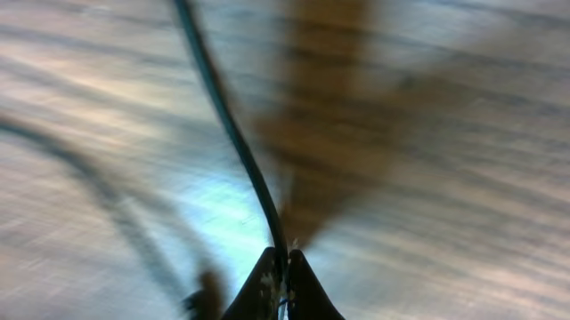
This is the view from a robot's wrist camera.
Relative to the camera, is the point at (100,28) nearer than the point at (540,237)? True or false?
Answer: True.
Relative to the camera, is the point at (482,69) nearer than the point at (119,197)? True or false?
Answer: True.
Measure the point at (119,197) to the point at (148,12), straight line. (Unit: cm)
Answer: About 5.8 centimetres.
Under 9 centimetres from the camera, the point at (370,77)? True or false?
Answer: True.
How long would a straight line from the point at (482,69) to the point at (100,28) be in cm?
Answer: About 9.1 centimetres.
